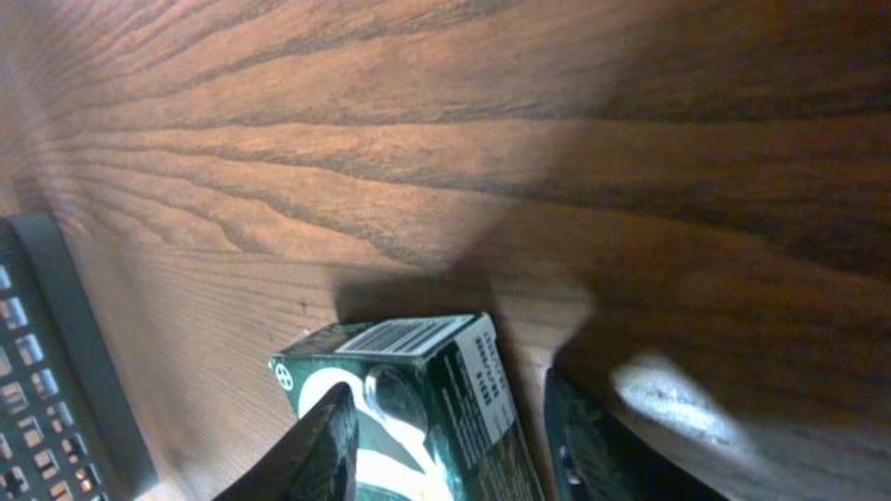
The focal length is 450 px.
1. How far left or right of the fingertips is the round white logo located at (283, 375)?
Left: 43 millimeters
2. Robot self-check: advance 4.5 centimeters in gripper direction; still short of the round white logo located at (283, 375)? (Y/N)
N
